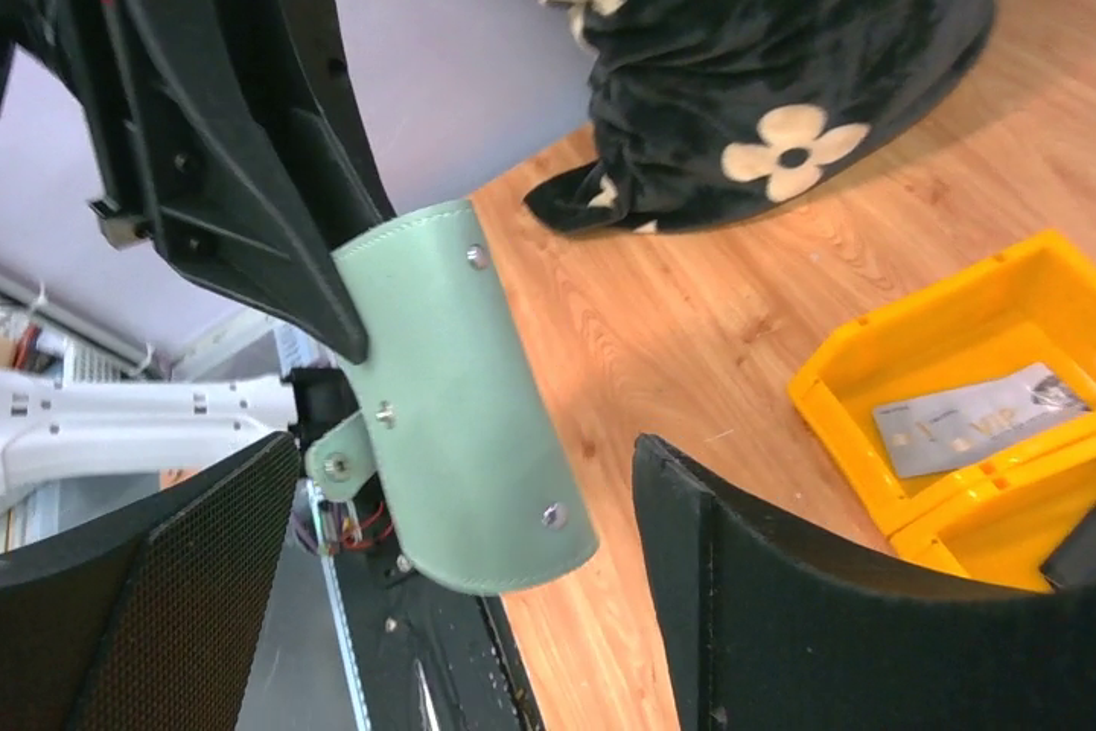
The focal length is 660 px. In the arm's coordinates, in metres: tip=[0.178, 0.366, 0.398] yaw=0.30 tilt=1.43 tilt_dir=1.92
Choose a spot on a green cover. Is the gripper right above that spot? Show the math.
Green cover: pixel (475, 475)
Going straight down, the gripper lands at: (506, 488)
Gap right in the image ≈ -0.007 m
Gap up in the image ≈ 0.003 m
Image right, in the arm's axes = (cos(yaw), sin(yaw)) = (cos(0.30), sin(0.30)) = (0.955, 0.296)
Image up, in the arm's axes = (-sin(yaw), cos(yaw)) = (-0.296, 0.955)
Move = gap right · image right + gap up · image up = -0.007 · (0.955, 0.296) + 0.003 · (-0.296, 0.955) = (-0.008, 0.001) m
Target = tip + move = (0.178, 0.366) + (-0.008, 0.001) = (0.170, 0.367) m
Distance to move = √((-0.008)² + 0.001²) = 0.008 m
Lined up (within 0.02 m)? 0.008 < 0.02, so yes
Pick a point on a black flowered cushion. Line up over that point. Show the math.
Black flowered cushion: pixel (754, 90)
Going straight down, the gripper lands at: (506, 488)
Gap right in the image ≈ 0.125 m
Gap up in the image ≈ 0.358 m
Image right, in the arm's axes = (cos(yaw), sin(yaw)) = (cos(0.30), sin(0.30)) = (0.955, 0.296)
Image up, in the arm's axes = (-sin(yaw), cos(yaw)) = (-0.296, 0.955)
Move = gap right · image right + gap up · image up = 0.125 · (0.955, 0.296) + 0.358 · (-0.296, 0.955) = (0.013, 0.379) m
Target = tip + move = (0.178, 0.366) + (0.013, 0.379) = (0.191, 0.745) m
Distance to move = √(0.013² + 0.379²) = 0.379 m
Lined up before moving (within 0.02 m)? 0.379 ≥ 0.02, so no
